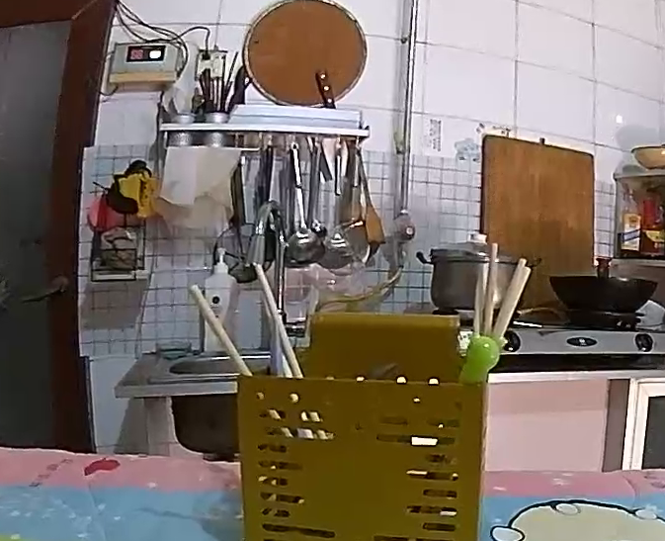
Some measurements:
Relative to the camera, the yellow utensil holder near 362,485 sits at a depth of 0.34 m.
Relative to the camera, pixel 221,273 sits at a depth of 1.69 m.
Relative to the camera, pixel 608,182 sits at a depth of 2.04 m.
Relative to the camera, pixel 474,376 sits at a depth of 0.33 m.
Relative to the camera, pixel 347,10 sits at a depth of 1.82 m.
